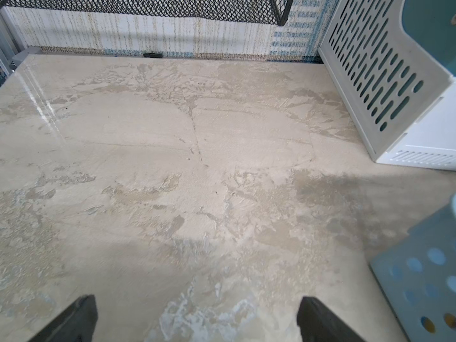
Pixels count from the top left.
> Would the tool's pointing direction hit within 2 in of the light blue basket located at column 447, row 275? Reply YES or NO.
NO
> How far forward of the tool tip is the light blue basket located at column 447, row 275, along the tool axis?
Approximately 1.8 cm
